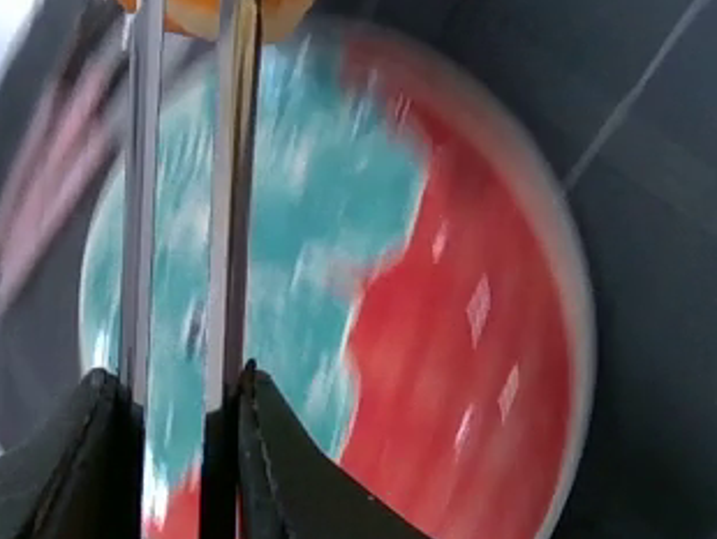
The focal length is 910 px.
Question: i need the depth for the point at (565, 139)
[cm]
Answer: 28.3 centimeters.

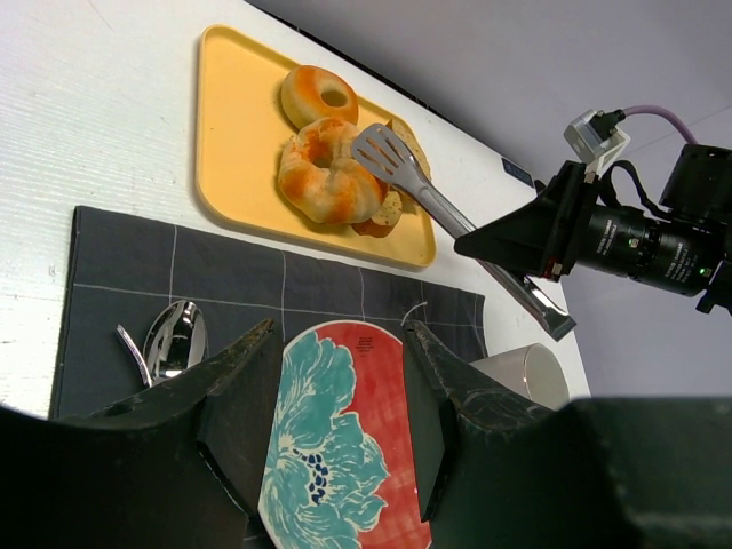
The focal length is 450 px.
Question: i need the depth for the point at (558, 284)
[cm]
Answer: 81.5 centimeters.

